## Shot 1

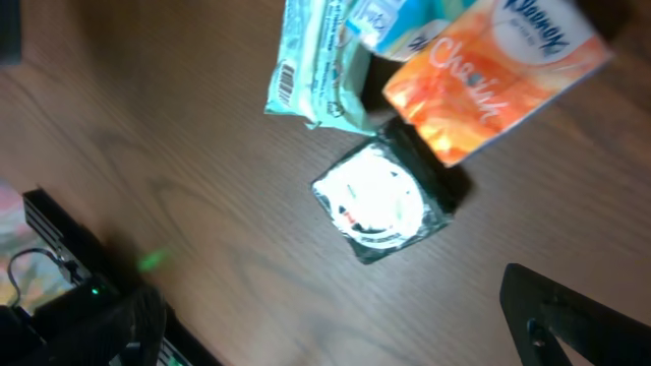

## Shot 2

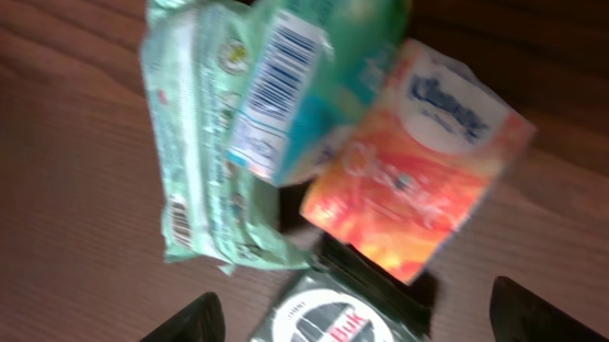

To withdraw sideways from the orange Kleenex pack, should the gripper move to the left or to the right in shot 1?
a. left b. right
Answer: a
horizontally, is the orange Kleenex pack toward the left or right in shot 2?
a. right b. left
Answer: a
